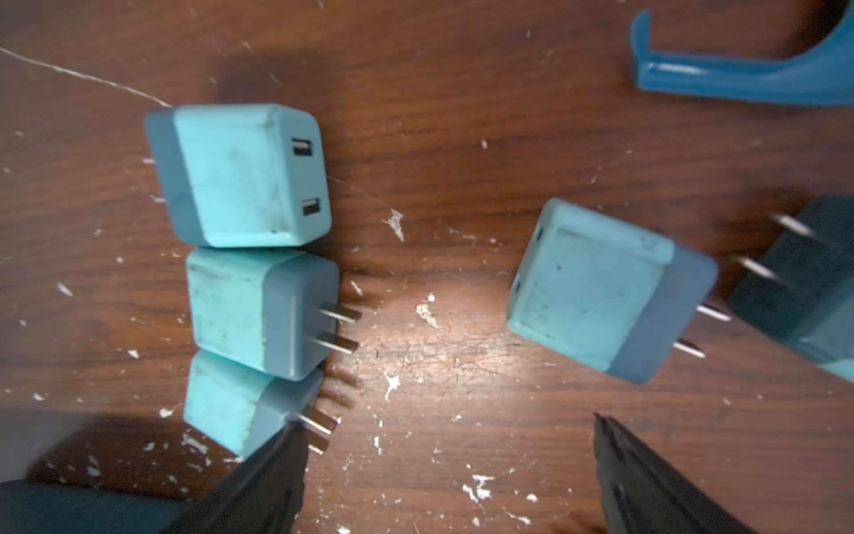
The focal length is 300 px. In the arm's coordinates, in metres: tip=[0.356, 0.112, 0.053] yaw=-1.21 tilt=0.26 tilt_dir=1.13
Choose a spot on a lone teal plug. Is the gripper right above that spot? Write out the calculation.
Lone teal plug: pixel (596, 282)
Where the gripper would land: (453, 368)
Error right in the image ~ 0.043 m
Error up in the image ~ 0.048 m
Image right, in the arm's axes = (cos(yaw), sin(yaw)) = (cos(-1.21), sin(-1.21)) = (0.353, -0.936)
Image up, in the arm's axes = (-sin(yaw), cos(yaw)) = (0.936, 0.353)
Move = error right * image right + error up * image up = 0.043 * (0.353, -0.936) + 0.048 * (0.936, 0.353) = (0.060, -0.023) m
Target = tip + move = (0.356, 0.112) + (0.060, -0.023) = (0.416, 0.089) m
Length of the move = sqrt(0.060**2 + (-0.023)**2) = 0.064 m
Lined up (within 0.02 m)? 0.064 >= 0.02, so no
